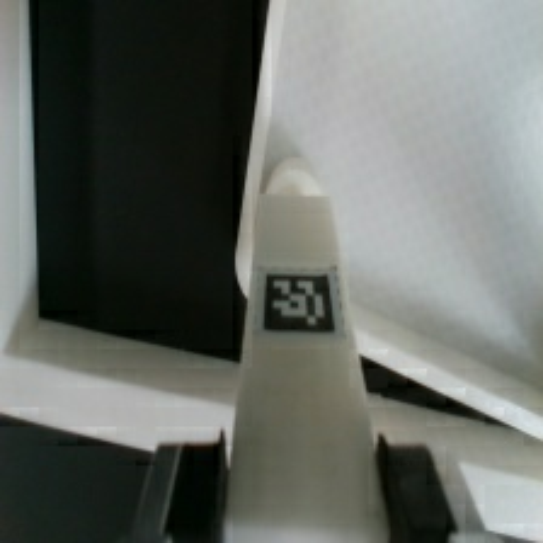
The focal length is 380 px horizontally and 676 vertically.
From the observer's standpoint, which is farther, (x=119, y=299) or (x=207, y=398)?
(x=119, y=299)

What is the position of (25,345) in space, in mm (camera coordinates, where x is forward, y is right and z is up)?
(211, -137, -24)

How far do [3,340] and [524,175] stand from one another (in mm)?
276

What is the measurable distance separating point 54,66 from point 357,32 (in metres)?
0.160

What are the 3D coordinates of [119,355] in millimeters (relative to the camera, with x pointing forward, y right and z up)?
(217, -88, -28)

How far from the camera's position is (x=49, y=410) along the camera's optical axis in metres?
0.205

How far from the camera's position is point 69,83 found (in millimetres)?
207

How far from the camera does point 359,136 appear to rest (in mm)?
199

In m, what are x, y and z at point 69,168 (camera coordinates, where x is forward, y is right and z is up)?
(0.214, -0.115, 0.031)

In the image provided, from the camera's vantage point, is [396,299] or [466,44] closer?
[466,44]

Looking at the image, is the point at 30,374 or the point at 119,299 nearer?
the point at 30,374

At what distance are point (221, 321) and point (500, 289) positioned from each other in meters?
0.154

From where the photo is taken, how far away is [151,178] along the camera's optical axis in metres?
0.213

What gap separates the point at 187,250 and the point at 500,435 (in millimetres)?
182

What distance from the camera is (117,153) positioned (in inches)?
8.33

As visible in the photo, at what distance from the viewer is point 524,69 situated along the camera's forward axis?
189mm

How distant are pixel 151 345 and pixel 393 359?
0.138 metres

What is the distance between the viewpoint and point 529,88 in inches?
7.49

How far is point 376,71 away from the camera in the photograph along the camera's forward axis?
194 mm

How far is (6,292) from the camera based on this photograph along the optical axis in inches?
7.94

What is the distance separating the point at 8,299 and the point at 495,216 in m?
0.258
